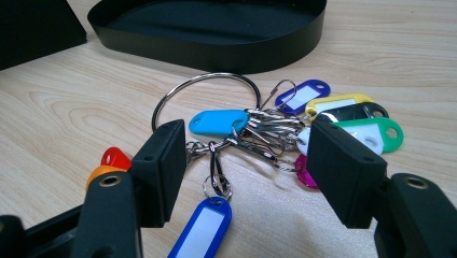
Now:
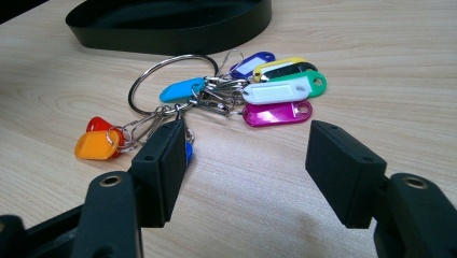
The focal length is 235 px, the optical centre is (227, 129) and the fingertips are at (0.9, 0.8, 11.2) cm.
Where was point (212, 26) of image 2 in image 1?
[256, 44]
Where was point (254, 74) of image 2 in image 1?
[308, 112]
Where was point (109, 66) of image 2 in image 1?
[131, 75]
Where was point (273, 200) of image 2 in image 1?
out of view
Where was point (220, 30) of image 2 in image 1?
[264, 49]
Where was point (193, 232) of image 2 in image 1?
out of view
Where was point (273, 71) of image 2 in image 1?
[332, 110]
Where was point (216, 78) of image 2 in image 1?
[260, 112]
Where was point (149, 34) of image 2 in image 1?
[180, 45]
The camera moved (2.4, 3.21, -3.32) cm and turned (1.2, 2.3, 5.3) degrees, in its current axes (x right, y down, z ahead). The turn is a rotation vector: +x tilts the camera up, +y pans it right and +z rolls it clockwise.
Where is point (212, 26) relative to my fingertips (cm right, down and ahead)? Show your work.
Match in image 1: (256, 44)
Lens distortion: small
With the camera's turn undone = (256, 44) rotated by (-1.2, -2.3, -5.3) degrees = (239, 48)
Disparity in x = 239 - 212 = 27 px
Pixels from centre = 239 - 227 = 12 px
Depth = (focal length * move right - pixels from centre * move ahead) / disparity = (235 * 2.4 - 12 * (-3.32)) / 27 = (564 - (-39.84)) / 27 = 603.84 / 27 = 22.4 cm
Right of the camera ~ -1.4 cm
Down from the camera ~ -10.0 cm
From the fingertips = (right, down, depth) - fingertips = (-1.4, -10.0, 22.4) - (0.9, 0.8, 11.2) = (-2.3, -10.8, 11.2) cm
Between the fingers? no
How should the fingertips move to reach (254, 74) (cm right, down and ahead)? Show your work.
Match in image 1: (308, 112)
Lens distortion: small
With the camera's turn undone = (308, 112) rotated by (-1.2, -2.3, -5.3) degrees = (296, 110)
Disparity in x = 296 - 254 = 42 px
Pixels from centre = 296 - 227 = 69 px
Depth = (focal length * move right - pixels from centre * move ahead) / disparity = (235 * 2.4 - 69 * (-3.32)) / 42 = (564 - (-229.08)) / 42 = 793.08 / 42 = 18.9 cm
Right of the camera = (x - centre x) * depth / focal length = (254 - 227) * 18.9 / 235 = 2.2 cm
Down from the camera = (y - centre y) * depth / focal length = (74 - 129) * 18.9 / 235 = -4.4 cm
From the fingertips = (right, down, depth) - fingertips = (2.2, -4.4, 18.9) - (0.9, 0.8, 11.2) = (1.3, -5.2, 7.7) cm
Between the fingers? no
